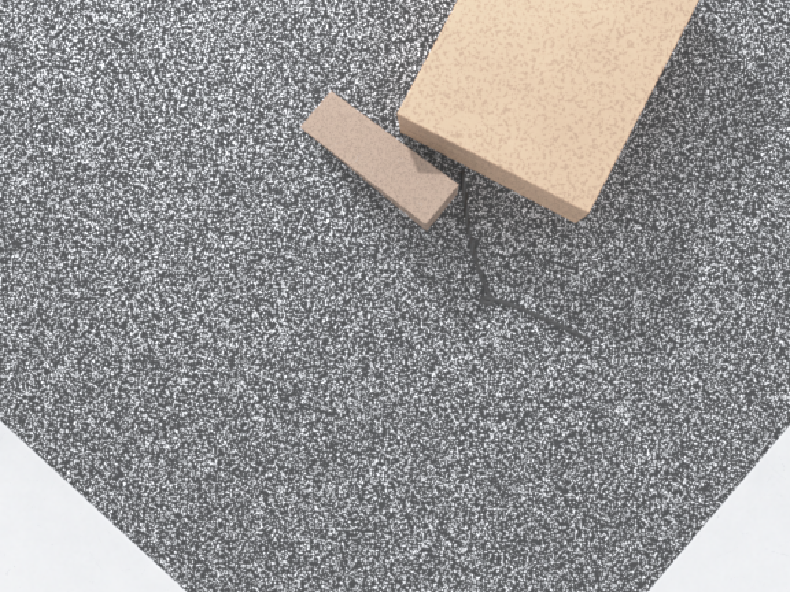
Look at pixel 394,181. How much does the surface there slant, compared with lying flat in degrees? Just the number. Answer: 20
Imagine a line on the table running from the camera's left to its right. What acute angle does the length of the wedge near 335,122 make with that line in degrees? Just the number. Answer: 40
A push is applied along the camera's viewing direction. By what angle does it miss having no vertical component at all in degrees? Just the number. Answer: 87
